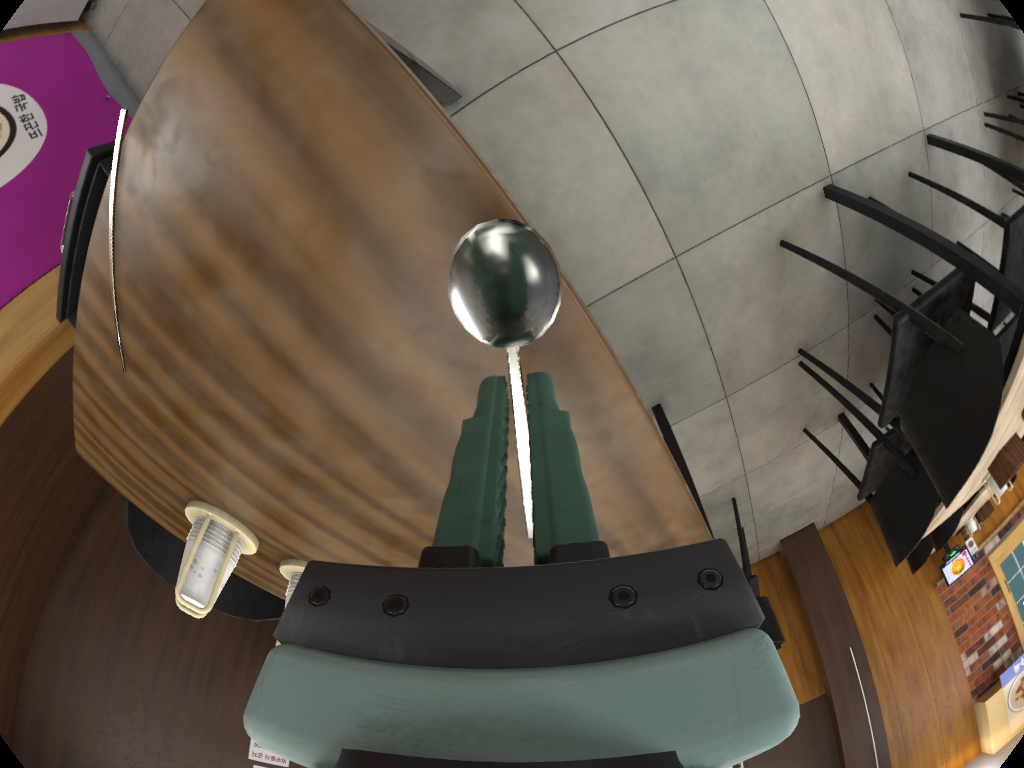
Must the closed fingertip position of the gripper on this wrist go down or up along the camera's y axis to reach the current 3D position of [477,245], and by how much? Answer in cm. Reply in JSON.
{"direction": "up", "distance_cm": 5.2}

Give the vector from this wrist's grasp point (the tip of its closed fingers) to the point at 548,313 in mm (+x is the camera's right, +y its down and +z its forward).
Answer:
(11, -30, -28)

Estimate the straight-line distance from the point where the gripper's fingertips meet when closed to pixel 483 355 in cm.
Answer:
4.7

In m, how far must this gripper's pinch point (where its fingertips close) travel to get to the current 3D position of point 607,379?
0.075

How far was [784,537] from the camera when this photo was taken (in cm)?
207.4

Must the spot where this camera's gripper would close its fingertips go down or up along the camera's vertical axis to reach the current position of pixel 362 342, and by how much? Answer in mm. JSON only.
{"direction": "up", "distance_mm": 27}

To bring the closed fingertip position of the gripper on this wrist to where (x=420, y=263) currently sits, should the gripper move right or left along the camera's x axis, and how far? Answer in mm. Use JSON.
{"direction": "left", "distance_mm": 47}

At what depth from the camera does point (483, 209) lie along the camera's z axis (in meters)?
0.157

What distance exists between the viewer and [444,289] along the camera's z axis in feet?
0.598

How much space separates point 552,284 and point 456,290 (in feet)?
0.116

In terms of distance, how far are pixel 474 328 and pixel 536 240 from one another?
0.042 meters

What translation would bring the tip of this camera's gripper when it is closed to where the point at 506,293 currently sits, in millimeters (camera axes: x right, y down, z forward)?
(-5, -38, -29)

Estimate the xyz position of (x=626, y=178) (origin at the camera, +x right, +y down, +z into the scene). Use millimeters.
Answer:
(272, -488, 769)

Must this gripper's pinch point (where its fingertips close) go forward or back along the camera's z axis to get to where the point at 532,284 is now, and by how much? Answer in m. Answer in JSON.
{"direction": "back", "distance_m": 0.032}

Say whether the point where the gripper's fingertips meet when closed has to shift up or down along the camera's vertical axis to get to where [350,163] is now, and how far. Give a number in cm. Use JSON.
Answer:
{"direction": "up", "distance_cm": 10.4}

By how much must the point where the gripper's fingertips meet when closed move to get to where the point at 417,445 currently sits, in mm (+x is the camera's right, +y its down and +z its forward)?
(-69, 40, 85)

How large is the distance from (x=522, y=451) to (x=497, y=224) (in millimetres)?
113

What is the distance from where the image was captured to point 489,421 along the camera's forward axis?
0.416 ft

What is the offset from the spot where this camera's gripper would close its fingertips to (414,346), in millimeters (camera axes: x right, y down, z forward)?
(-57, -24, 35)

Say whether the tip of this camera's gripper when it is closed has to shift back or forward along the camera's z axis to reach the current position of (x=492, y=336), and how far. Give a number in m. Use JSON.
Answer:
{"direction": "back", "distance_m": 0.021}
